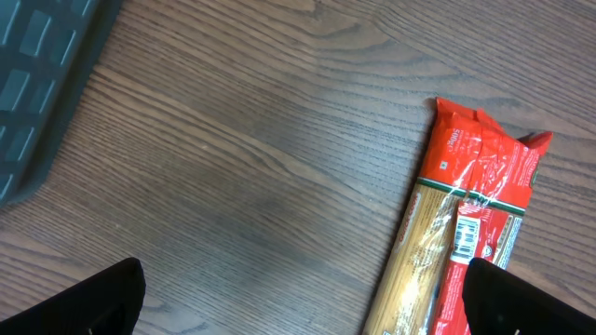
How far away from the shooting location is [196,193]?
9.99 inches

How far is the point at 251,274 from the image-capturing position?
257 mm

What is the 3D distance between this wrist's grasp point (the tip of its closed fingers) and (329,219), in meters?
0.16

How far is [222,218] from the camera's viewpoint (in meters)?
0.26

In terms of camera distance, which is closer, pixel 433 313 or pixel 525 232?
pixel 433 313

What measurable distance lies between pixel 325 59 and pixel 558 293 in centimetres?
28.1

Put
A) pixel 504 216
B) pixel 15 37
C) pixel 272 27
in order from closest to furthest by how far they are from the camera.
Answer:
pixel 15 37 < pixel 504 216 < pixel 272 27

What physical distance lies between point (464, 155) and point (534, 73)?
107mm

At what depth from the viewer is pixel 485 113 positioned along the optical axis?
0.784 feet

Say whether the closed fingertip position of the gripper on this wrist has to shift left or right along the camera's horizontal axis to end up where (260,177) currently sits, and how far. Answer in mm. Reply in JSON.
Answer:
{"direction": "left", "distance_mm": 32}

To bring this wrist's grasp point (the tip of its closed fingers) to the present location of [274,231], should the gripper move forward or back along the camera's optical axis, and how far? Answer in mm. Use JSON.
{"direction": "forward", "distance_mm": 160}

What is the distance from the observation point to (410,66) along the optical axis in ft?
0.81

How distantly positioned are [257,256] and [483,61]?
248mm

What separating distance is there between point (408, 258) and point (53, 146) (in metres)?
0.30

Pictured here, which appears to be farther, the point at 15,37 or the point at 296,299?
the point at 296,299

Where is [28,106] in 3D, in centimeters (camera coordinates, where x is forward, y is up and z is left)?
(19.0, 3.9, 17.2)

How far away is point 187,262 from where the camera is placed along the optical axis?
25.7 centimetres

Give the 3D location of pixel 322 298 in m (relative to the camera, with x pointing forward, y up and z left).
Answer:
(0.257, -0.111, -0.019)

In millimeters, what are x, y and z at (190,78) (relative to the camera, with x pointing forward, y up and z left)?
(250, 74, 91)

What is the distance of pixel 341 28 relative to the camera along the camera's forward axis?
24.7 cm

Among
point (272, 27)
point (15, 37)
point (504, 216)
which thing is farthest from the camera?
point (272, 27)

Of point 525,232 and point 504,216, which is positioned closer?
point 504,216

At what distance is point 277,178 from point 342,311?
5.00 inches

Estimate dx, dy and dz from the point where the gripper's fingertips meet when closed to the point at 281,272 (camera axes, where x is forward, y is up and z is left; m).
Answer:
(0.161, -0.054, 0.014)

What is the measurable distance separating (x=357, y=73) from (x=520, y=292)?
0.684 ft

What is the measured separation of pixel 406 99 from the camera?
249mm

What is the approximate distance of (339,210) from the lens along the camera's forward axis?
0.25 m
